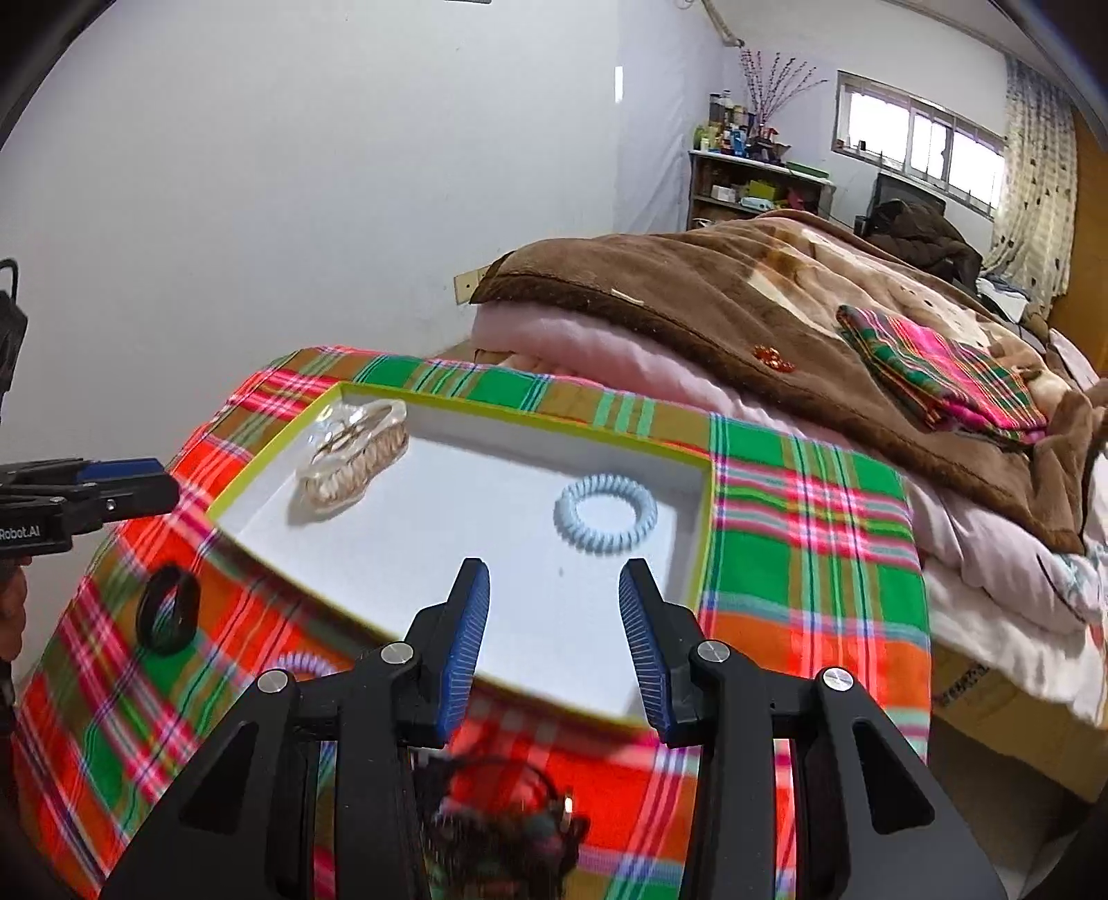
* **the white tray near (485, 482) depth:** 0.262 metres
